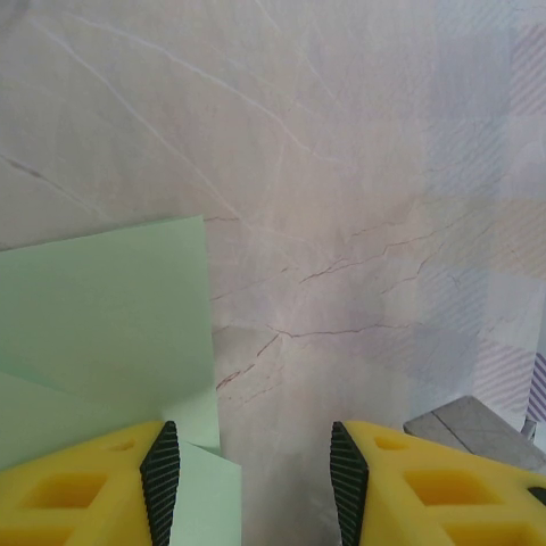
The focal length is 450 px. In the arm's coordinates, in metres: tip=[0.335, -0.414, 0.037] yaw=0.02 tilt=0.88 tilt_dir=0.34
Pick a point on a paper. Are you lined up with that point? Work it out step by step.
Paper: at (98, 319)
Where the gripper would land, going straight down: (195, 414)
Error right in the picture: about -0.023 m
Error up in the picture: about 0.028 m
Picture right, in the arm's axes = (cos(yaw), sin(yaw)) = (cos(0.02), sin(0.02)) = (1.000, 0.020)
Picture up, in the arm's axes = (-sin(yaw), cos(yaw)) = (-0.020, 1.000)
Move = error right * picture right + error up * picture up = -0.023 * (1.000, 0.020) + 0.028 * (-0.020, 1.000) = (-0.024, 0.028) m
New position = tip + move = (0.335, -0.414) + (-0.024, 0.028) = (0.311, -0.386) m
Length of the move = sqrt((-0.024)^2 + 0.028^2) = 0.037 m
Lined up (within 0.02 m)? 0.037 >= 0.02, so no
